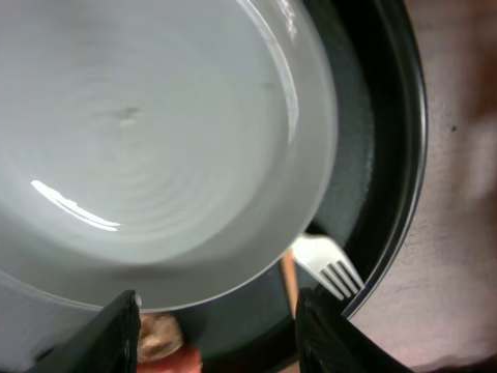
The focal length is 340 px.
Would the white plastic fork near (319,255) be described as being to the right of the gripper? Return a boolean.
true

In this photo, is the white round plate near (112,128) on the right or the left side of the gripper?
left

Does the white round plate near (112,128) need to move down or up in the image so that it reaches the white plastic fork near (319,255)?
down

